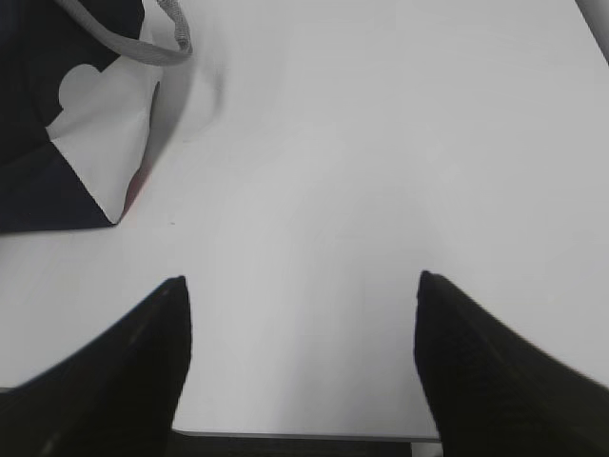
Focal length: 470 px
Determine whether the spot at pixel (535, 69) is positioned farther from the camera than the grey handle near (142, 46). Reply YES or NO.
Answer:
YES
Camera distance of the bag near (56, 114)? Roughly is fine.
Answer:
36 cm
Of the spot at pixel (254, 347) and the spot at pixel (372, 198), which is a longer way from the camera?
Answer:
the spot at pixel (372, 198)
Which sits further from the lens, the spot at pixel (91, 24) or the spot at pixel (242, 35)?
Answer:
the spot at pixel (242, 35)
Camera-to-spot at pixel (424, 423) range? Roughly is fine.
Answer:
31 cm
